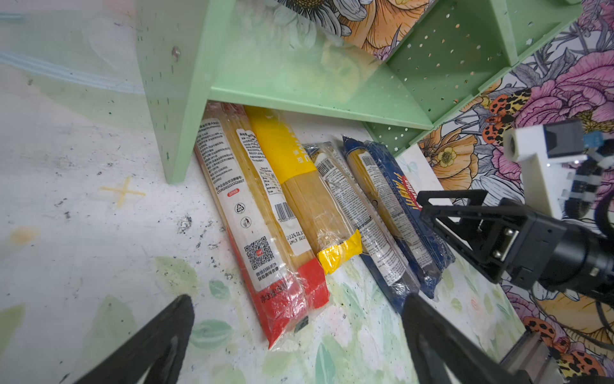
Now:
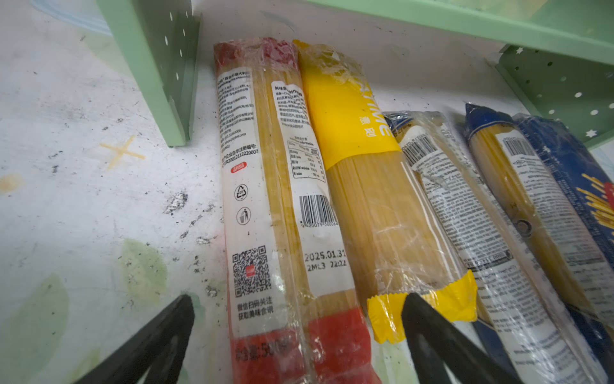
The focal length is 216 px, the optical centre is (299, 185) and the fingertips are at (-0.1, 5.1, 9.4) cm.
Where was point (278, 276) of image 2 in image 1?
[276, 250]
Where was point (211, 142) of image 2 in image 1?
[194, 175]
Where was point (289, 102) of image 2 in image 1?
[252, 144]
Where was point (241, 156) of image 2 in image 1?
[233, 185]
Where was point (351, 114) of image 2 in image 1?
[287, 149]
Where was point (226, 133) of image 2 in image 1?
[215, 169]
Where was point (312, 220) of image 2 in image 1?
[284, 217]
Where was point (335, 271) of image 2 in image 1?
[302, 241]
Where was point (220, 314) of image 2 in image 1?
[238, 287]
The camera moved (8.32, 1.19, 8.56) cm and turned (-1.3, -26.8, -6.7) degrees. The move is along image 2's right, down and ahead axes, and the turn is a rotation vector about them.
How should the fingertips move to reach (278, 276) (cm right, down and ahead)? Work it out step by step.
In image 1: (276, 250)
Lens distortion: small
Corrected for the turn = (276, 250) rotated by (1.3, 26.8, 6.7) degrees = (372, 251)
Parallax in x = 372 - 278 = 94 px
Pixels from centre = 372 - 299 = 73 px
Depth = (focal length * move right - pixels from centre * move ahead) / parallax = (216 * 8.32 - 73 * 8.56) / 94 = (1797.12 - 624.88) / 94 = 1172.24 / 94 = 12.5 cm
Right of the camera ~ -1.2 cm
Down from the camera ~ 5.0 cm
From the fingertips = (right, down, depth) - fingertips = (-1.2, 5.0, 12.5) - (-0.1, 5.1, 9.4) = (-1.1, -0.1, 3.1) cm
Between the fingers? no
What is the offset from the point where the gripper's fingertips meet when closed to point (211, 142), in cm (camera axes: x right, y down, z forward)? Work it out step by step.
In image 1: (194, 175)
Lens distortion: small
Corrected for the turn = (194, 175) rotated by (1.3, 26.8, 6.7) degrees = (304, 166)
Parallax in x = 304 - 211 = 93 px
Pixels from centre = 304 - 299 = 5 px
Depth = (focal length * move right - pixels from centre * move ahead) / parallax = (216 * 8.32 - 5 * 8.56) / 93 = (1797.12 - 42.8) / 93 = 1754.32 / 93 = 18.9 cm
Right of the camera ~ -7.6 cm
Down from the camera ~ -3.5 cm
From the fingertips = (right, down, depth) - fingertips = (-7.6, -3.5, 18.9) - (-0.1, 5.1, 9.4) = (-7.5, -8.6, 9.5) cm
Between the fingers? no
